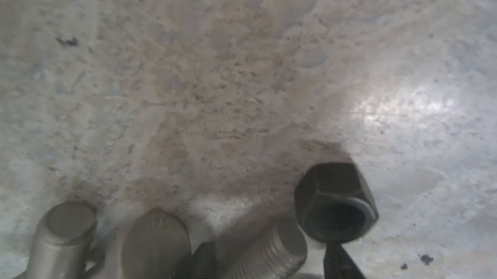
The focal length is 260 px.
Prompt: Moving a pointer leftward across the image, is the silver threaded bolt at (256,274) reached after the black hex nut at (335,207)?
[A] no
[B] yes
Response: [B]

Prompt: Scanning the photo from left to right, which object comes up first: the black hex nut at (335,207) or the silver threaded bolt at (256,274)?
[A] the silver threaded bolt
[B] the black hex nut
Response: [A]

